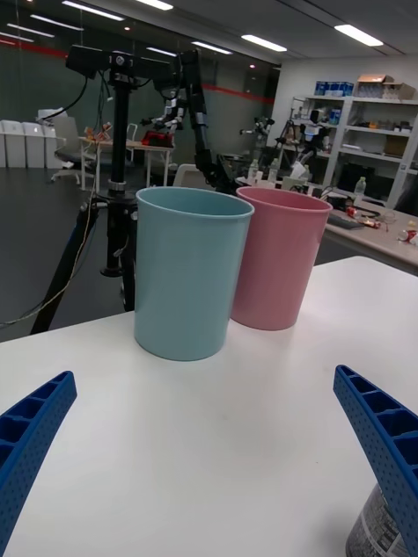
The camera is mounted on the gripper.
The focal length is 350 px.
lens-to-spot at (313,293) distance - 78.1 cm
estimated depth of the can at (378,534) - 25.8 cm
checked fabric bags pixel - no checked fabric bags in view
